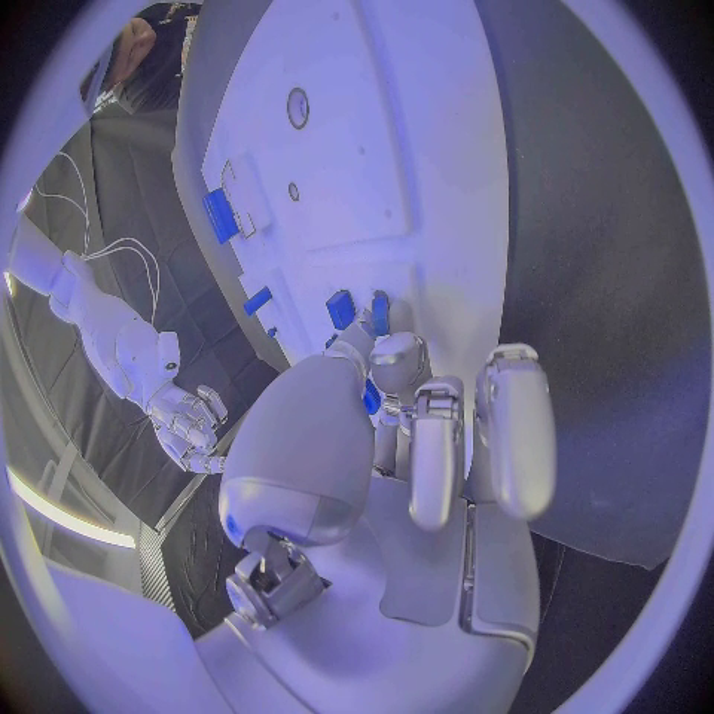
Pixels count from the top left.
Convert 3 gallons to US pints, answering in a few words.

24 US pints

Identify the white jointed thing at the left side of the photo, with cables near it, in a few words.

A robot arm and hand

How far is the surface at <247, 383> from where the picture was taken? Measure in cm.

129.8 cm, roughly.

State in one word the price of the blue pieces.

Unknown

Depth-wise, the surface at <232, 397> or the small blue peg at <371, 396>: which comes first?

the small blue peg at <371, 396>

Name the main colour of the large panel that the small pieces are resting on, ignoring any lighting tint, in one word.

White

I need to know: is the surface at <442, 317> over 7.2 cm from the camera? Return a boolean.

true

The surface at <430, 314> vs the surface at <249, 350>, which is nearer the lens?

The surface at <430, 314>, it seems.

